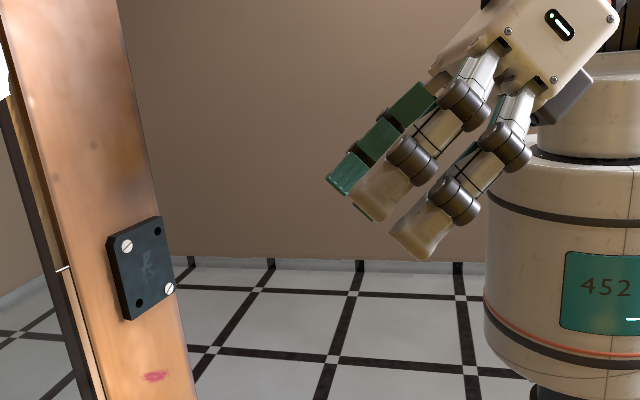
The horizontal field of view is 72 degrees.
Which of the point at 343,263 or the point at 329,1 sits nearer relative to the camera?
the point at 329,1

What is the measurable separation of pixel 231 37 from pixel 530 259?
89.58 inches

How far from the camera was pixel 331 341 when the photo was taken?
6.874ft

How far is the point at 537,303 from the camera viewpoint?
632mm

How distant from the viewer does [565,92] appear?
0.256 meters

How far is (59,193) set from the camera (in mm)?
226

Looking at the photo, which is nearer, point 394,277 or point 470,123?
point 470,123

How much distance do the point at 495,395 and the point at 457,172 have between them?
1.767 metres

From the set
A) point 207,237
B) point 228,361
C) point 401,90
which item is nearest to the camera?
point 228,361

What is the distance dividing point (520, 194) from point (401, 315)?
1.752m

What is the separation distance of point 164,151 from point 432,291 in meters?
1.863

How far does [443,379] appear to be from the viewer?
178.7 centimetres

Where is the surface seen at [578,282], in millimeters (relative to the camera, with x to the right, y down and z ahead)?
(344, 110, 585)

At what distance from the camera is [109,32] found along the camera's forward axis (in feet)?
0.815

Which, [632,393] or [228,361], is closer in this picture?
[632,393]

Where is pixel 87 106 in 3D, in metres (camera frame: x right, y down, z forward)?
(-0.126, -0.051, 0.238)

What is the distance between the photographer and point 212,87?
2617 millimetres

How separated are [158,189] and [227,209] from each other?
498mm

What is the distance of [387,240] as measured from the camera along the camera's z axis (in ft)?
8.728

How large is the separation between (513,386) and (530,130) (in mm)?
1278

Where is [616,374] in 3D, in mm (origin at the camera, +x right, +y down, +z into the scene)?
(410, 241, 607)

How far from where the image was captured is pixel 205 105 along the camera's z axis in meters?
2.662

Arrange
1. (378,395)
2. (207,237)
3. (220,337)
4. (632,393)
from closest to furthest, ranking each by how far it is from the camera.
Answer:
(632,393) < (378,395) < (220,337) < (207,237)
